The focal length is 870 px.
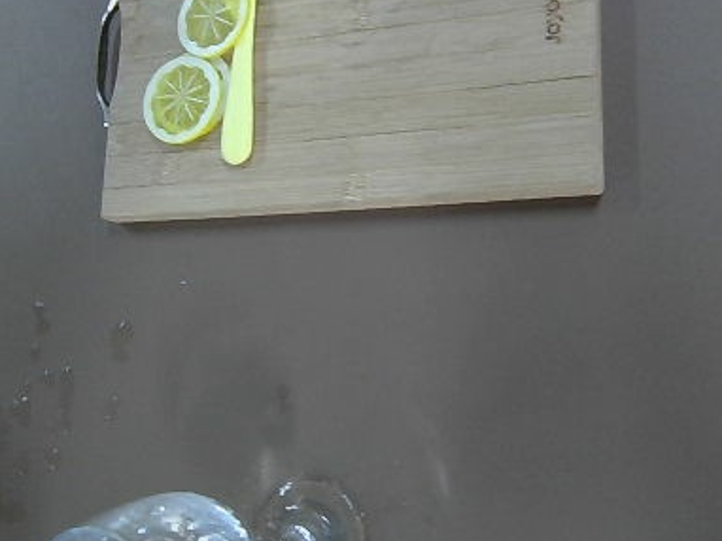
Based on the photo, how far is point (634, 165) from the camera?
0.474 meters

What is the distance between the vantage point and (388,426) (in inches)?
20.06

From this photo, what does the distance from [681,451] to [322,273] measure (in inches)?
9.02

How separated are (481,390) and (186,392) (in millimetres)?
195

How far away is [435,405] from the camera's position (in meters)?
0.500

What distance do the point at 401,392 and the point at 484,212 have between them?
11.5 cm

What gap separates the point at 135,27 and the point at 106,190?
0.376 feet

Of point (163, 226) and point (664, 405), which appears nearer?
point (664, 405)

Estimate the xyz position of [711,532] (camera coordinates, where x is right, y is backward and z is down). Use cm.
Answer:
(17.5, -43.4, 13.1)

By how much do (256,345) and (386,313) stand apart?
0.293ft

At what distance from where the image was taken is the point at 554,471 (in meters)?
0.468

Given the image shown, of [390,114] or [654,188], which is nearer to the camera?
[654,188]

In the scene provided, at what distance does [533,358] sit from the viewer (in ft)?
1.579

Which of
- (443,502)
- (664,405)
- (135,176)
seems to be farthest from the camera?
(135,176)

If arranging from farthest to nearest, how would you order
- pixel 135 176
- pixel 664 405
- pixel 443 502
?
pixel 135 176, pixel 443 502, pixel 664 405

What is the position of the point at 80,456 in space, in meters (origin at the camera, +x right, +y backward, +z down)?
(-0.186, -0.592, 0.123)

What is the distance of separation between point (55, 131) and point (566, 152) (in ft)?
1.229

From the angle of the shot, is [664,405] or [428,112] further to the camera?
[428,112]

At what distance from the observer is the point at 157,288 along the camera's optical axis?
58.6 cm

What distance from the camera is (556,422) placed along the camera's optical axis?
0.472m

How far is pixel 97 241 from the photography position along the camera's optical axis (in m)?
0.612

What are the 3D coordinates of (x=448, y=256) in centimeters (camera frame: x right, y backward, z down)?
(5.1, -50.9, -0.8)

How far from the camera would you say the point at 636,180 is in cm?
47.3
